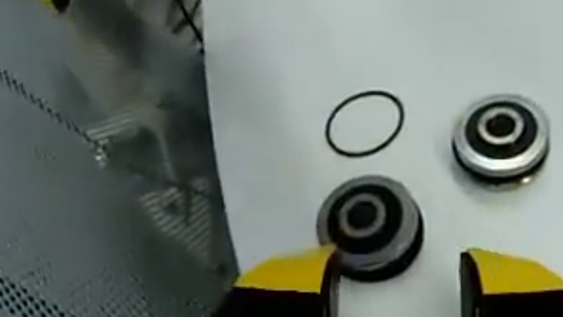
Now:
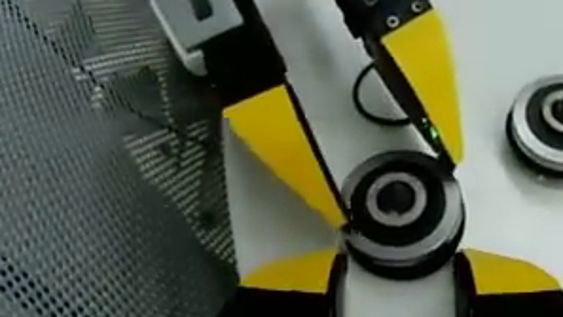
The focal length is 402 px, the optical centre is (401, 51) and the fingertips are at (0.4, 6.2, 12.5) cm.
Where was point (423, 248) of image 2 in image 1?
[388, 253]
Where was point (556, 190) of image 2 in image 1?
[502, 194]
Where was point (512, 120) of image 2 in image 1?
[456, 140]
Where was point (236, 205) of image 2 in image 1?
[234, 224]
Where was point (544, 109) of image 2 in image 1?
[480, 127]
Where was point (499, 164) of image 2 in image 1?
[449, 177]
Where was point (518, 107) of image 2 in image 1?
[459, 128]
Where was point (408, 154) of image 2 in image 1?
[370, 178]
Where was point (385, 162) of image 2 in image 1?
[352, 187]
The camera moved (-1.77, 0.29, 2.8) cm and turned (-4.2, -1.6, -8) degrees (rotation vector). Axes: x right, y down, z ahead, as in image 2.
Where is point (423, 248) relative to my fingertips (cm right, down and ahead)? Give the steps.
In image 1: (388, 253)
Lens distortion: too large to triangulate
Depth by eye ~ 11.3 cm
Right of the camera ~ 0.7 cm
Down from the camera ~ 6.0 cm
Offset = (right, down, depth) - fingertips = (0.7, 6.0, 11.3) - (0.4, 6.2, 12.5) = (0.3, -0.2, -1.2) cm
Between the fingers? yes
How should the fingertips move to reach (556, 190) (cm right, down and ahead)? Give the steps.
In image 1: (502, 194)
Lens distortion: too large to triangulate
Depth by eye ~ 13.6 cm
Right of the camera ~ 5.8 cm
Down from the camera ~ 5.2 cm
Offset = (right, down, depth) - fingertips = (5.8, 5.2, 13.6) - (0.4, 6.2, 12.5) = (5.4, -1.0, 1.1) cm
Between the fingers? no
